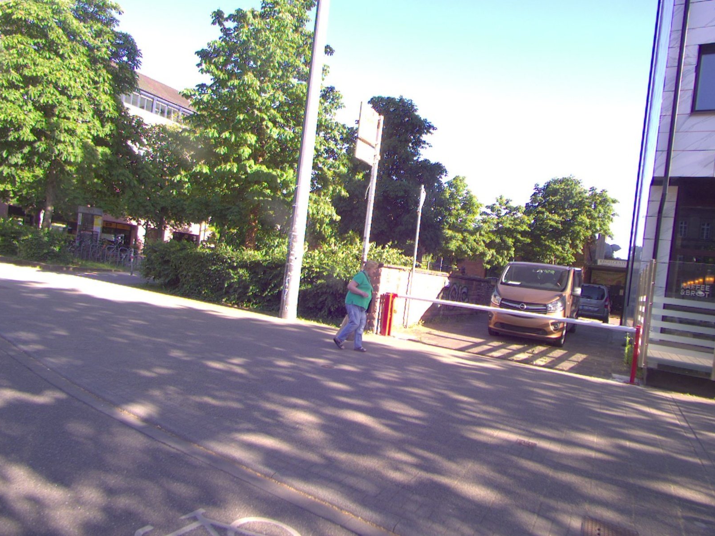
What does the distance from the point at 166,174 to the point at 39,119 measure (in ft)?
50.2

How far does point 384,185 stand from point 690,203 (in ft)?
45.4

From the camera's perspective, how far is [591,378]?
7541mm

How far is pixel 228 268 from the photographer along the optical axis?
13.2 metres

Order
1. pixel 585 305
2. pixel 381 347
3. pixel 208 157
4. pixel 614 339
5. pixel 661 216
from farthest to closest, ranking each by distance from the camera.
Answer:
pixel 585 305 > pixel 208 157 > pixel 614 339 > pixel 661 216 > pixel 381 347

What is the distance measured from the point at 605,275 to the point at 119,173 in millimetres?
39615

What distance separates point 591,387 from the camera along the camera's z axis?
686cm

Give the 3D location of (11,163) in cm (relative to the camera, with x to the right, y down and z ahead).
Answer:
(-1362, -396, 1852)

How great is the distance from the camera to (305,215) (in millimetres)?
11102

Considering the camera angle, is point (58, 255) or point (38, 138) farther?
point (38, 138)

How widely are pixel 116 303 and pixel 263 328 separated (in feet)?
13.4

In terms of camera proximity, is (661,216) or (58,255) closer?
(661,216)

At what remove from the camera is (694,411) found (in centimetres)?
585

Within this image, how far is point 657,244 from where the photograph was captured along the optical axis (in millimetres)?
10771

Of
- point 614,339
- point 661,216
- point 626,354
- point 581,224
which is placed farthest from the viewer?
point 581,224

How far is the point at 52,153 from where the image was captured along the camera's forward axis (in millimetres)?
18309

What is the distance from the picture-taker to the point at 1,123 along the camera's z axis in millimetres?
17627

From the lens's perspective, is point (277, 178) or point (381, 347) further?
point (277, 178)

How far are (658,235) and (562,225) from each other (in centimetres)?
2385

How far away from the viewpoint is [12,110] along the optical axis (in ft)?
57.8

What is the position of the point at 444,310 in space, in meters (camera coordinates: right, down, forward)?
(2.63, 1.23, 13.06)

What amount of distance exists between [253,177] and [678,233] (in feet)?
37.5

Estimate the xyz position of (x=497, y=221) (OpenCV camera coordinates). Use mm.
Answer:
(11037, -3518, 34245)
